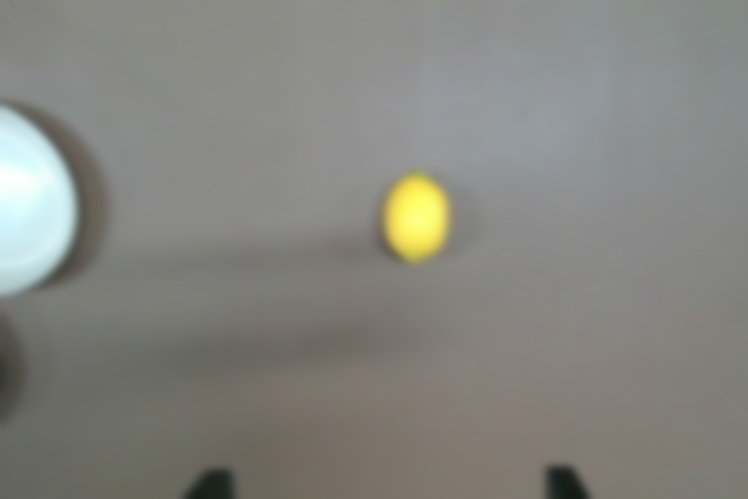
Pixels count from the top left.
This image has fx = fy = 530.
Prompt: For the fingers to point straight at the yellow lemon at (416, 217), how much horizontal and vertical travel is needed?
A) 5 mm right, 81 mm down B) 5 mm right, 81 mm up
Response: B

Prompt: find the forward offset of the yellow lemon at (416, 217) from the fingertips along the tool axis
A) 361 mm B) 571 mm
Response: A

